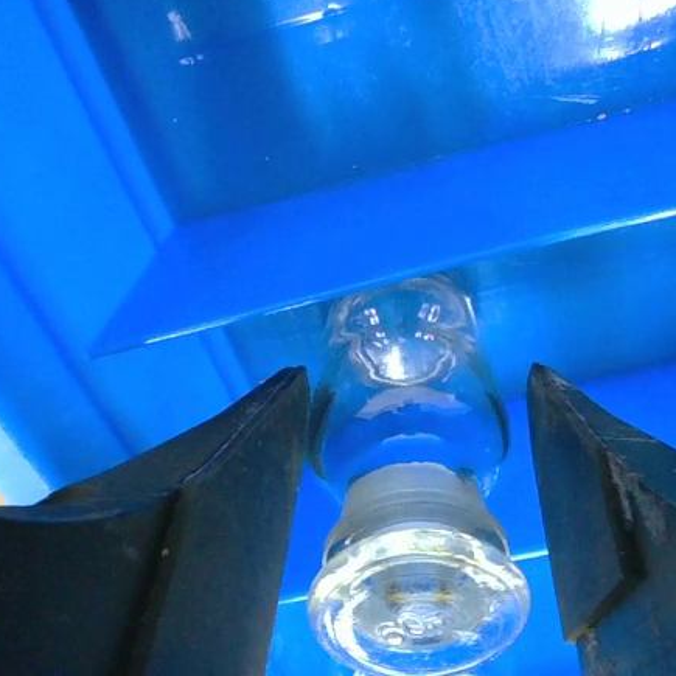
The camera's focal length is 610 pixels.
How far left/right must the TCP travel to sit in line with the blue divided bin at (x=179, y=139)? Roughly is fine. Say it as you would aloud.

Left by six centimetres

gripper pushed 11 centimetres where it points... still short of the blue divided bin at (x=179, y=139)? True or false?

False

